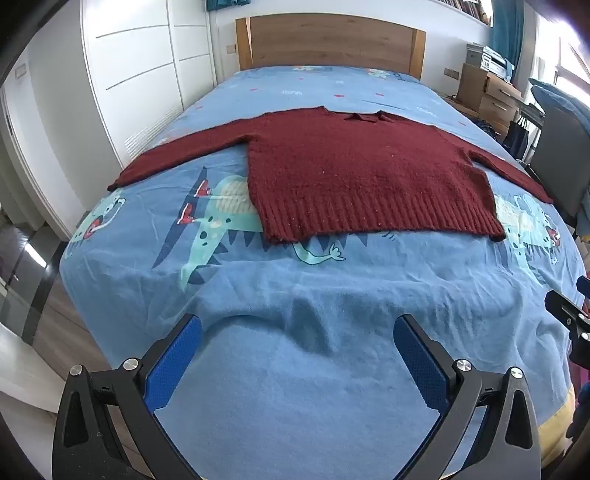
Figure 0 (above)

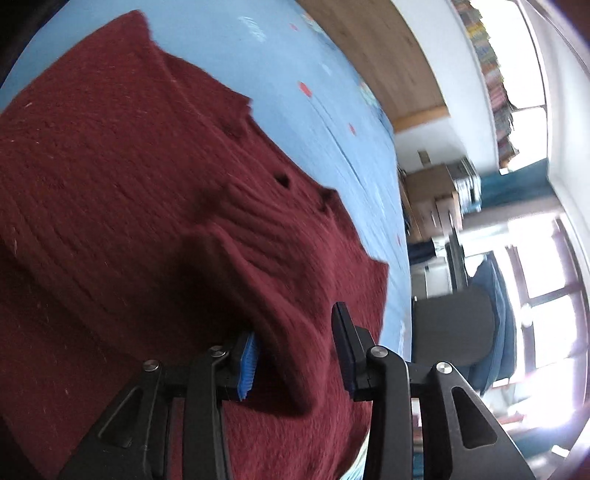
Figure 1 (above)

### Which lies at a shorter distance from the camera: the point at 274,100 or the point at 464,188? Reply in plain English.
I'd say the point at 274,100.

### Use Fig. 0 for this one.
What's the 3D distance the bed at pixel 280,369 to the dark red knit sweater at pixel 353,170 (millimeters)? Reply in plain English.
Straight line: 319 mm.

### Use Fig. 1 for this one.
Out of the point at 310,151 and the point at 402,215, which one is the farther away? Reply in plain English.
The point at 402,215 is deeper.

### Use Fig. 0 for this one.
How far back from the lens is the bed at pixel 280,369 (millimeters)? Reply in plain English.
It's roughly 172 mm from the lens.

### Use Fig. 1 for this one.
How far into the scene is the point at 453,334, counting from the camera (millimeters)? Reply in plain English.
Approximately 903 mm.

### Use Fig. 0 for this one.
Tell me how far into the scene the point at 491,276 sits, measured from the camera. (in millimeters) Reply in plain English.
232 mm, roughly.

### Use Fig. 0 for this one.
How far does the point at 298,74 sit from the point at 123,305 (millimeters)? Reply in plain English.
1406 mm

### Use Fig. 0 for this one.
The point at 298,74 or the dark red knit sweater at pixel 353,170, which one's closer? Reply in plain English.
I'd say the dark red knit sweater at pixel 353,170.

